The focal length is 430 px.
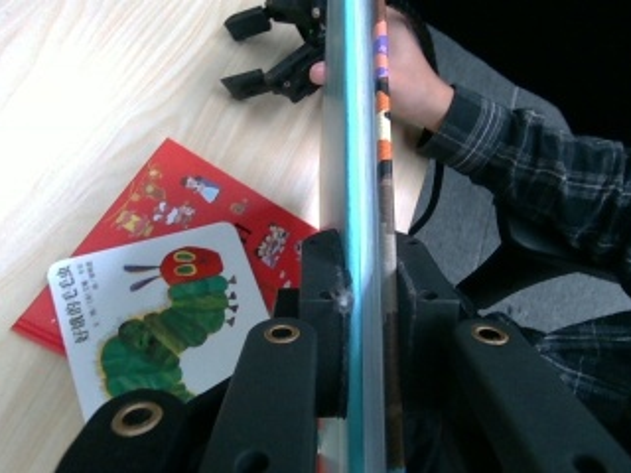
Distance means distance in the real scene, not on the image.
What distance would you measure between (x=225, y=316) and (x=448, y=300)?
246 millimetres

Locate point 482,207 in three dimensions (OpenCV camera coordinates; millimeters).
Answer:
(552, -95, 1410)

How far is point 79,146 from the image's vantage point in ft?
1.083

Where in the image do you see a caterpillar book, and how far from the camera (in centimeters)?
(154,316), 28.5 centimeters

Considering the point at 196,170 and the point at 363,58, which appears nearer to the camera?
the point at 363,58

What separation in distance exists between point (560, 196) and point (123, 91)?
1.334 ft

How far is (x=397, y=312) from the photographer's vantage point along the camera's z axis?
3.28 inches

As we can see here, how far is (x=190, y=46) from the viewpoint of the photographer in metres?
0.400

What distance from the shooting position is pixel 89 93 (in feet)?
1.142

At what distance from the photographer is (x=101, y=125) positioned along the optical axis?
342 millimetres

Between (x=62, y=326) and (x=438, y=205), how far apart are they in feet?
4.004

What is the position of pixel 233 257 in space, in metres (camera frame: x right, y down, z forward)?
(-0.061, 0.015, 0.321)

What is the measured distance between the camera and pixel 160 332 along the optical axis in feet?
0.929

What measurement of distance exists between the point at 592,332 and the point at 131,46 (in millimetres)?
491

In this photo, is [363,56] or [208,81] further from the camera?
[208,81]

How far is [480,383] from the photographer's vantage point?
2.41 inches

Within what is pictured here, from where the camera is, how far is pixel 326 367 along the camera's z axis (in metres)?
0.080

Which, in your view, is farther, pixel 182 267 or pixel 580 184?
pixel 580 184
